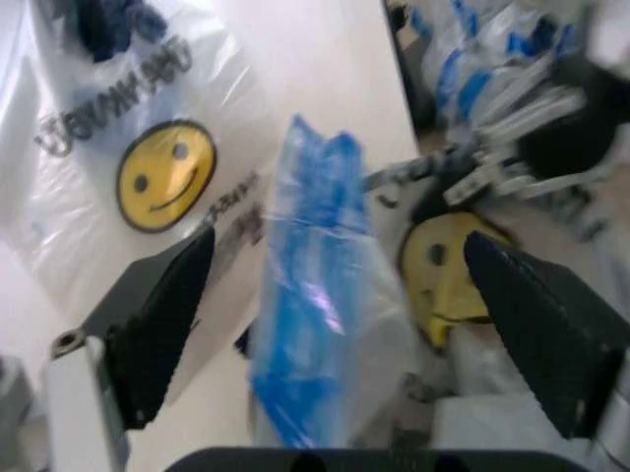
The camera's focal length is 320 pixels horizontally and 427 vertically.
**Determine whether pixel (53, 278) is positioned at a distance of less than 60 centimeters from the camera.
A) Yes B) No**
A

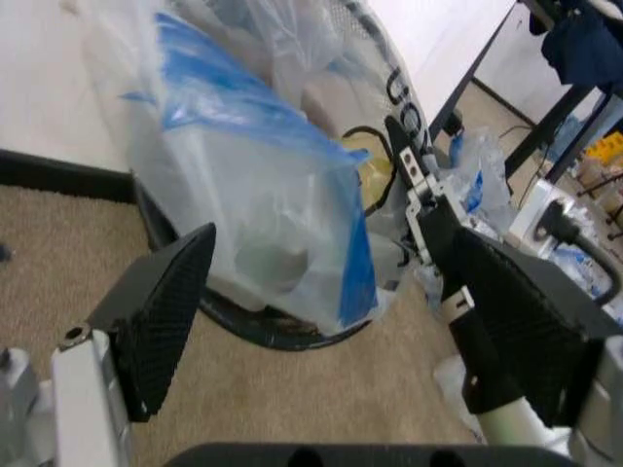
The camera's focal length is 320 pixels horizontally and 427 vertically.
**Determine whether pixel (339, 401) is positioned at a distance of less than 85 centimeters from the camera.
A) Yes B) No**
A

